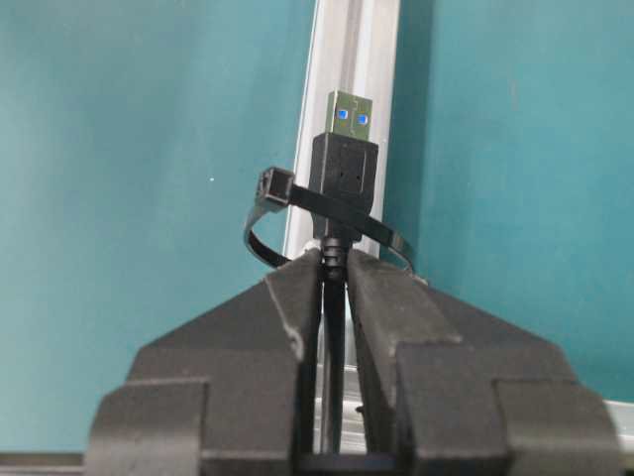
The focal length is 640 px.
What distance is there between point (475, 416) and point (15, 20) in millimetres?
245

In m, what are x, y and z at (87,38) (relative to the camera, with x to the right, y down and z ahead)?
(-0.087, -0.081, 0.248)

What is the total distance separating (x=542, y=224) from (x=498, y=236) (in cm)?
1.9

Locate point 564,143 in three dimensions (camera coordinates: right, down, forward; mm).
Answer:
(101, -42, 259)

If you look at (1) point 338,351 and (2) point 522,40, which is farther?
(2) point 522,40

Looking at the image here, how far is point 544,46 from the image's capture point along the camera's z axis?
275 mm

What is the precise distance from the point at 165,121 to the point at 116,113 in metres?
0.018

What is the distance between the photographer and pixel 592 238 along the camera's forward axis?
24.7 centimetres

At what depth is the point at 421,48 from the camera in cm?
26.6

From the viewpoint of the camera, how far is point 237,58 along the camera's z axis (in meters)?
0.253

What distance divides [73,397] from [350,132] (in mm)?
122

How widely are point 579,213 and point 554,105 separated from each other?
0.048m

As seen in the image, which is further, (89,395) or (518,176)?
(518,176)

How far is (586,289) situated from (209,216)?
0.465ft

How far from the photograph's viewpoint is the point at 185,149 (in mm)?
238

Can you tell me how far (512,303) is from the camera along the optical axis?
234mm

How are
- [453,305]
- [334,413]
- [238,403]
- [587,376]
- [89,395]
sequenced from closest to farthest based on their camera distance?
[238,403]
[453,305]
[334,413]
[89,395]
[587,376]

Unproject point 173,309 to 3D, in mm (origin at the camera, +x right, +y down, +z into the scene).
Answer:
(-47, 21, 217)

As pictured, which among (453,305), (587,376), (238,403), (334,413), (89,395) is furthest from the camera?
(587,376)

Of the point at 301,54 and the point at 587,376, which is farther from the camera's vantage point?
the point at 301,54

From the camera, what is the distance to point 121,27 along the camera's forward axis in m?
0.252

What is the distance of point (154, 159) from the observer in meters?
0.235

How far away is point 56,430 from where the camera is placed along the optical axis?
200 millimetres
